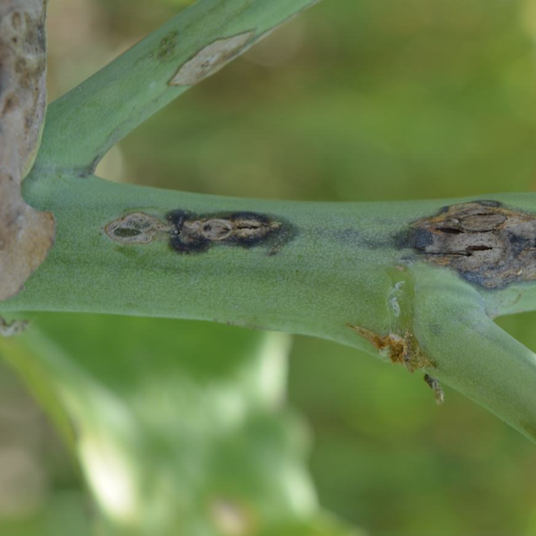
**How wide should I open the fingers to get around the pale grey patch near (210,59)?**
0.003 m

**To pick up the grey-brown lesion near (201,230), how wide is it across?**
0.004 m

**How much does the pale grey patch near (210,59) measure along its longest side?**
0.011 m

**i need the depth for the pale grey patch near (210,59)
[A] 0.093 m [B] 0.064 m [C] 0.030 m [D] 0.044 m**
A

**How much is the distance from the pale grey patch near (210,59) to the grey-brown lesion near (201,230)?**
0.019 m

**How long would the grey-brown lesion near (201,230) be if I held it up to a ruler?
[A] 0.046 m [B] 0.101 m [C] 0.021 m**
C

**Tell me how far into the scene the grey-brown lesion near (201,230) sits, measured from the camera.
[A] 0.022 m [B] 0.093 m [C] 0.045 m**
B

